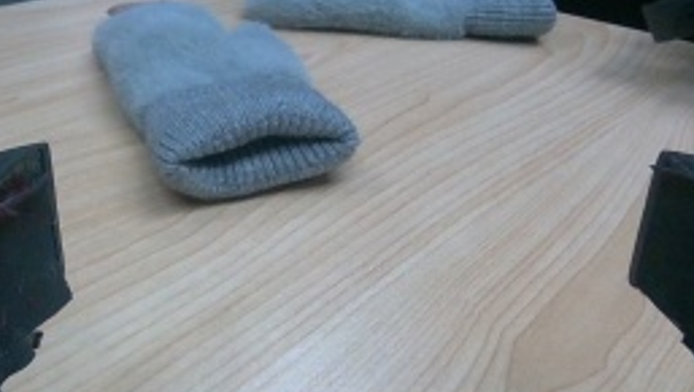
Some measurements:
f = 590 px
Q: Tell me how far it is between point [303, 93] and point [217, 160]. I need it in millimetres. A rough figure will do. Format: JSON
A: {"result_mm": 46}
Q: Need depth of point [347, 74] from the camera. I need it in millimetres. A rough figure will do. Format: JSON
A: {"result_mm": 353}
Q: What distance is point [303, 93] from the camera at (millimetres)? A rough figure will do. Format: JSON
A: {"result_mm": 240}
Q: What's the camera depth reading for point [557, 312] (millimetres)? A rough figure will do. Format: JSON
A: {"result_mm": 194}
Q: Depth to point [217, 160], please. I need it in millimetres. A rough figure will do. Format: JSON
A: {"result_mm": 225}
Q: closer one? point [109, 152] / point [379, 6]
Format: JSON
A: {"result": "point [109, 152]"}
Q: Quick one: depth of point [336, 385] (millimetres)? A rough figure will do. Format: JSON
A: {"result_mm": 164}
